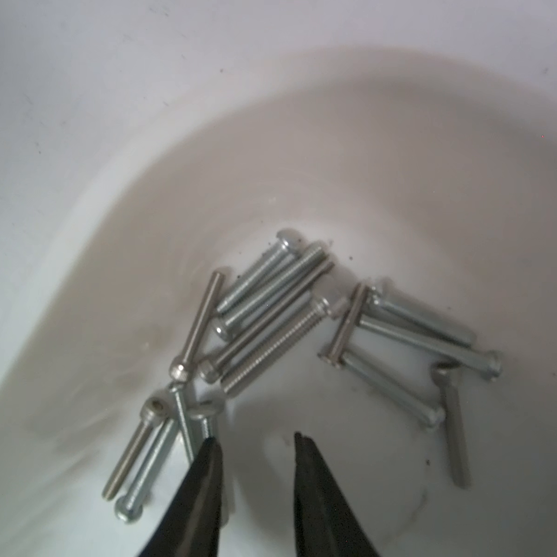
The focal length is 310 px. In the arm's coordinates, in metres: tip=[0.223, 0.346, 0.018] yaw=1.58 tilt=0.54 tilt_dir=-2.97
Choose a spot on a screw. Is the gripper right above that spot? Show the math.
Screw: at (328, 302)
Going straight down, the gripper lands at: (254, 441)
Error right in the picture ≈ 0.025 m
Error up in the picture ≈ 0.043 m
Picture right, in the arm's axes = (cos(yaw), sin(yaw)) = (cos(1.58), sin(1.58)) = (-0.009, 1.000)
Picture up, in the arm's axes = (-sin(yaw), cos(yaw)) = (-1.000, -0.009)
Move = error right × picture right + error up × picture up = 0.025 × (-0.009, 1.000) + 0.043 × (-1.000, -0.009) = (-0.043, 0.025) m
Goal = tip + move = (0.223, 0.346) + (-0.043, 0.025) = (0.180, 0.371) m
Distance to move = √((-0.043)² + 0.025²) = 0.050 m
Lined up (within 0.02 m)? 0.050 ≥ 0.02, so no
